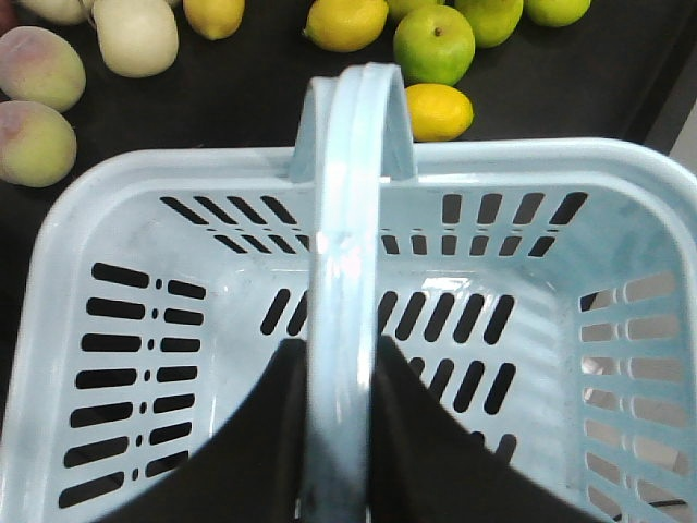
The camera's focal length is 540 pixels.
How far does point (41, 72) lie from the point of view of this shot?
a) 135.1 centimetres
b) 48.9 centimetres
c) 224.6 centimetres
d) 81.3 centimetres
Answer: b)
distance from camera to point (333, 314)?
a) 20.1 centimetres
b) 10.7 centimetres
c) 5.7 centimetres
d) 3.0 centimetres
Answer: b)
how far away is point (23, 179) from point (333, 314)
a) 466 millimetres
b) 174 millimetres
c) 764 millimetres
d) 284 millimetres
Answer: a)
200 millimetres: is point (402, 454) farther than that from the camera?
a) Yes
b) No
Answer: b)
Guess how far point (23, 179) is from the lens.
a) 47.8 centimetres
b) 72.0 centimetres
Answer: a)
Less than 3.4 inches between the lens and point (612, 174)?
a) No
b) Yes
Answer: a)
